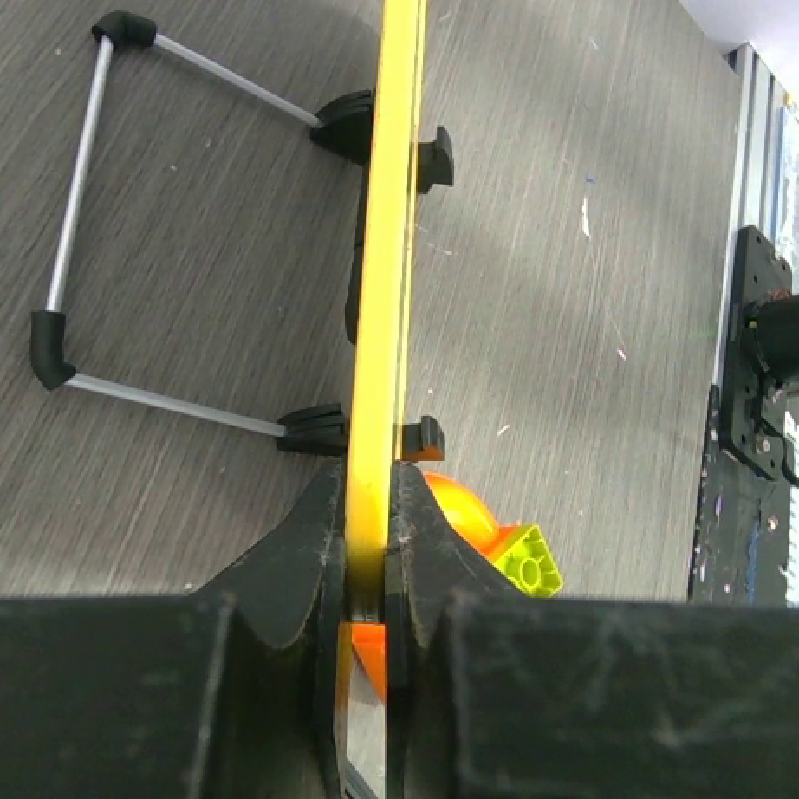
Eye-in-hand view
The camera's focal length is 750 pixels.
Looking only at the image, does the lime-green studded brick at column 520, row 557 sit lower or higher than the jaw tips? lower
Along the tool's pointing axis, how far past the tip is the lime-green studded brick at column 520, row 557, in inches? 2.9
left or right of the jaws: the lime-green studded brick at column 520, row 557 right
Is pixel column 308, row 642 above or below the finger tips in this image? below
